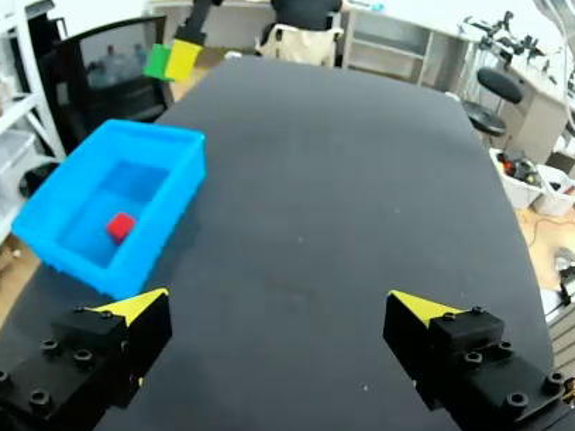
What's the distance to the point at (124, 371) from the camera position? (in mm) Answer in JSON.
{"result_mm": 64}
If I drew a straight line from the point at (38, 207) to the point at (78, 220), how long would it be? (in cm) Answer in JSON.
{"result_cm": 6.7}
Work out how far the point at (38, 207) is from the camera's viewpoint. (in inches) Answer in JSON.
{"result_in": 10.5}
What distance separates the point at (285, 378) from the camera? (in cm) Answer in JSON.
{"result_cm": 24.4}
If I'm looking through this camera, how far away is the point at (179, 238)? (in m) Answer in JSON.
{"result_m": 0.338}
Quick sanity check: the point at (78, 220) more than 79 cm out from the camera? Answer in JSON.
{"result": false}
